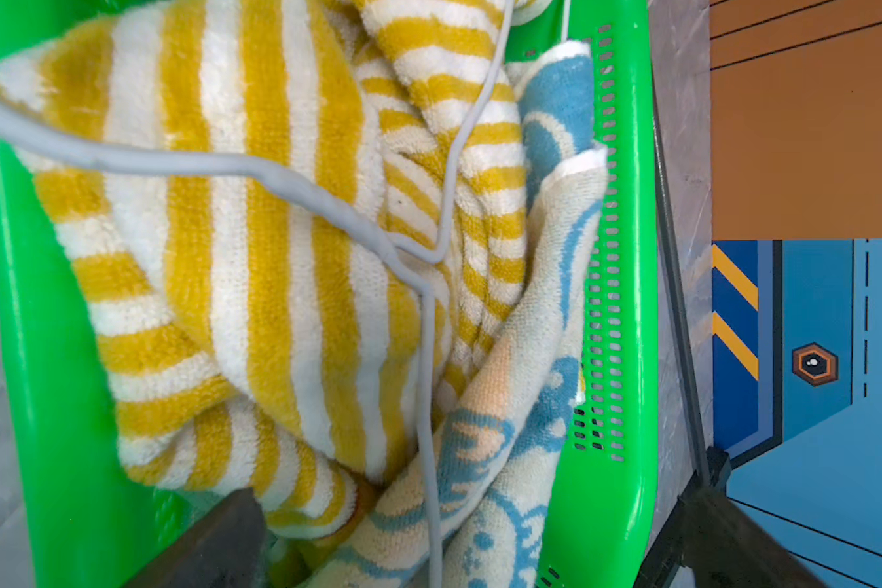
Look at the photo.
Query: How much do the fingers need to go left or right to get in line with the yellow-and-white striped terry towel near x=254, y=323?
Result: Left by 2 inches.
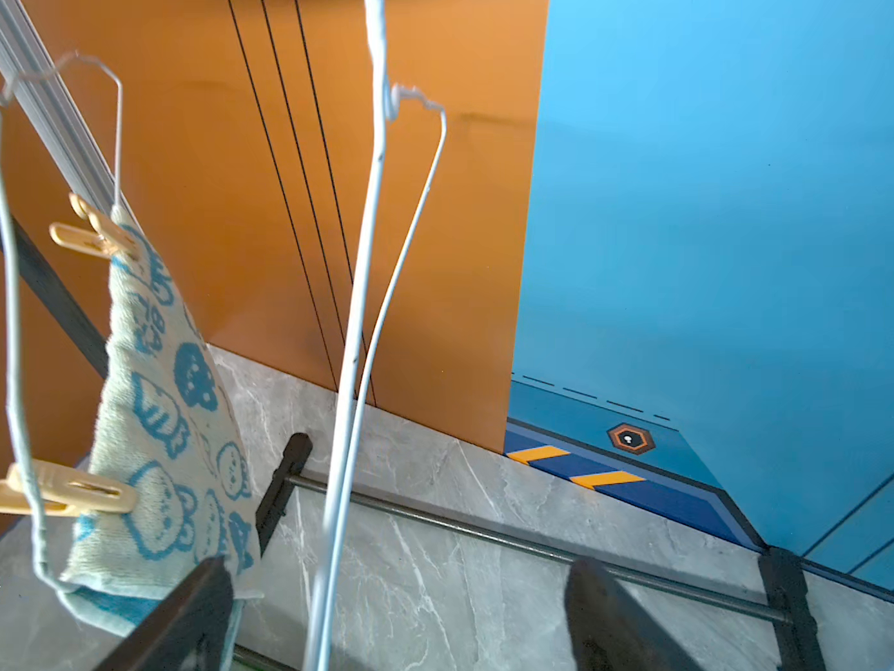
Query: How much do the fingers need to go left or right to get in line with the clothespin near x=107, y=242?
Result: Left by 8 inches.
